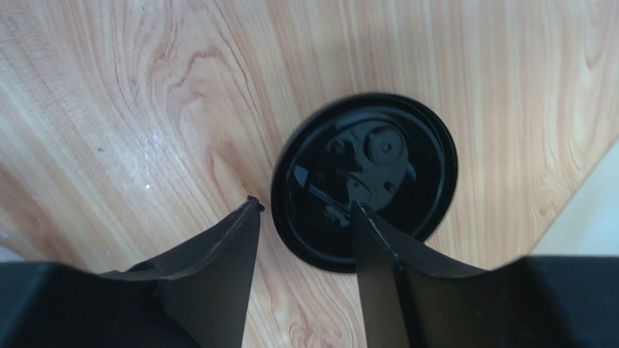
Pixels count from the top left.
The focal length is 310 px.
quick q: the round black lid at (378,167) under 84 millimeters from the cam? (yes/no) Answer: No
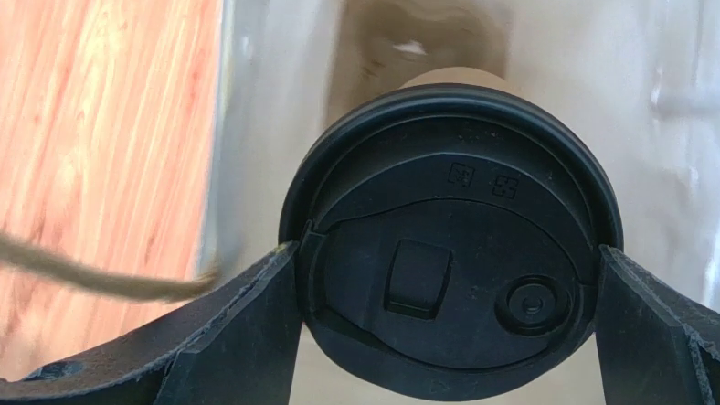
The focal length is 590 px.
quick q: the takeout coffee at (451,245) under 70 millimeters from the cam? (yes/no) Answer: No
